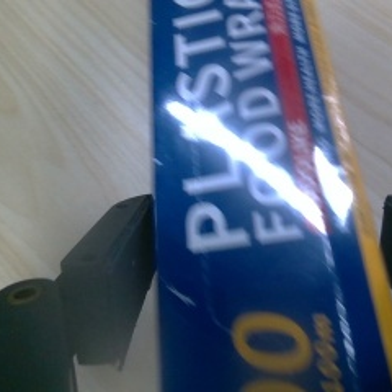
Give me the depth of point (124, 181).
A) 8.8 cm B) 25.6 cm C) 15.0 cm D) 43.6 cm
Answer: C
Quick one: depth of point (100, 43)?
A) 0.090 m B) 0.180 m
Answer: B
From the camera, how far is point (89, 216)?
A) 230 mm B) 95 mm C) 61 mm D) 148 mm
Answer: D
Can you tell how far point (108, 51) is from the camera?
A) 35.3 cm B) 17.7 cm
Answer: B
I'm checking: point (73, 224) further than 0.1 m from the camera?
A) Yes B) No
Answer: A
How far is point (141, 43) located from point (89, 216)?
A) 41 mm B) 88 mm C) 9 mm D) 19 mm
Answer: B
